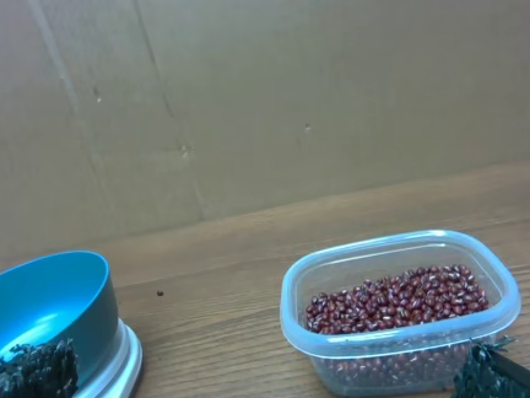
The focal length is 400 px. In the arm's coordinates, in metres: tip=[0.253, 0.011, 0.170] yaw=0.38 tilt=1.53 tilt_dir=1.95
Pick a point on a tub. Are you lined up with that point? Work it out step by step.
Tub: at (403, 356)
Where the gripper would land if lowered vertically: below the picture
Offset right in the picture ≈ 0.056 m
Offset up in the picture ≈ 0.116 m
Picture right, in the arm's axes = (cos(yaw), sin(yaw)) = (cos(0.38), sin(0.38)) = (0.929, 0.371)
Picture up, in the arm's axes = (-sin(yaw), cos(yaw)) = (-0.371, 0.929)
Move = offset right × picture right + offset up × picture up = 0.056 × (0.929, 0.371) + 0.116 × (-0.371, 0.929) = (0.009, 0.129) m
Target = tip + move = (0.253, 0.011) + (0.009, 0.129) = (0.262, 0.140) m
Length of the move = √(0.009² + 0.129²) = 0.129 m
Lined up (within 0.02 m)? 0.129 ≥ 0.02, so no
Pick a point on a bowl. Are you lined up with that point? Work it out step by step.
Bowl: at (4, 326)
Where the gripper would land if lowered vertically: below the picture
Offset right in the picture ≈ -0.287 m
Offset up in the picture ≈ 0.219 m
Picture right, in the arm's axes = (cos(yaw), sin(yaw)) = (cos(0.38), sin(0.38)) = (0.929, 0.371)
Picture up, in the arm's axes = (-sin(yaw), cos(yaw)) = (-0.371, 0.929)
Move = offset right × picture right + offset up × picture up = -0.287 × (0.929, 0.371) + 0.219 × (-0.371, 0.929) = (-0.348, 0.097) m
Target = tip + move = (0.253, 0.011) + (-0.348, 0.097) = (-0.095, 0.108) m
Length of the move = √((-0.348)² + 0.097²) = 0.361 m
Lined up (within 0.02 m)? 0.361 ≥ 0.02, so no
